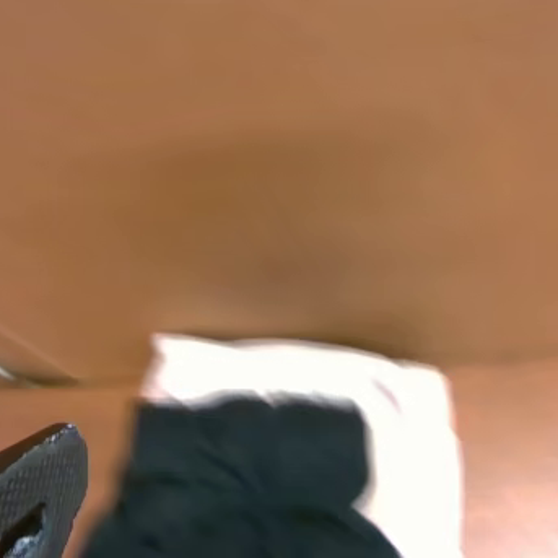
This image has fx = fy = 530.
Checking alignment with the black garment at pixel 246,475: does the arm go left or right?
left
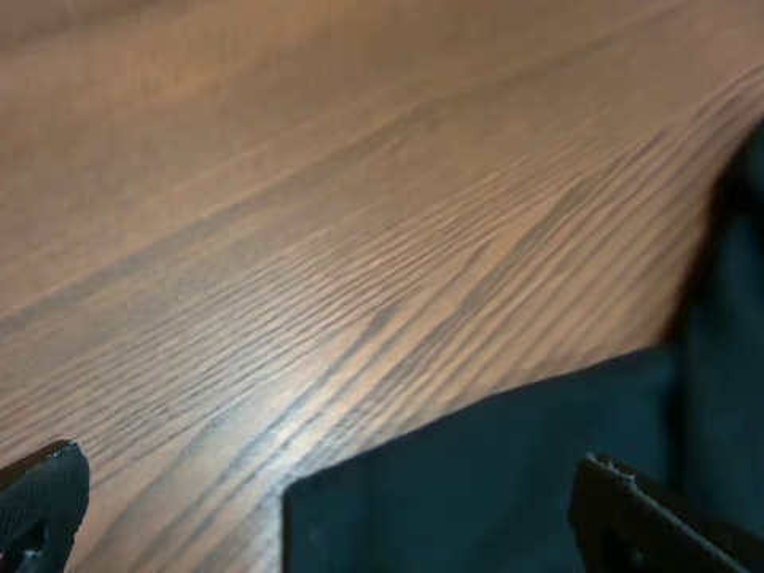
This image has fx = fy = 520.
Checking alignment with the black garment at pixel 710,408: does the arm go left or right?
right
